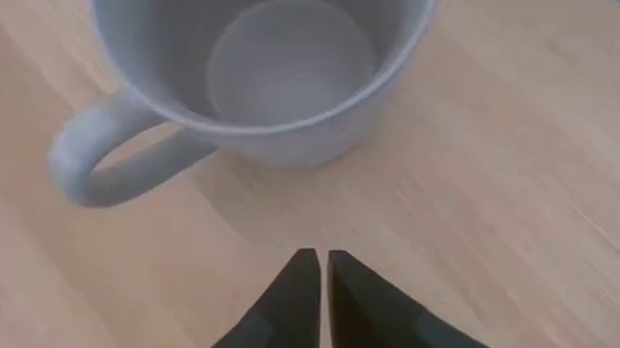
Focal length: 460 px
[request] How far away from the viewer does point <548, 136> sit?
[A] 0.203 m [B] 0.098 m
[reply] [A] 0.203 m
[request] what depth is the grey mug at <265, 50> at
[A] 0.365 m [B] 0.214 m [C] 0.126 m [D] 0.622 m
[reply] [B] 0.214 m
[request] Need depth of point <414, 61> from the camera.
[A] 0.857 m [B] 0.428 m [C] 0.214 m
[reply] [C] 0.214 m
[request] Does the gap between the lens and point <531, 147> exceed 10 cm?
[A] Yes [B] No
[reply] [A] Yes
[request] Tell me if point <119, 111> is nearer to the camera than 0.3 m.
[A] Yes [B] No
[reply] [A] Yes
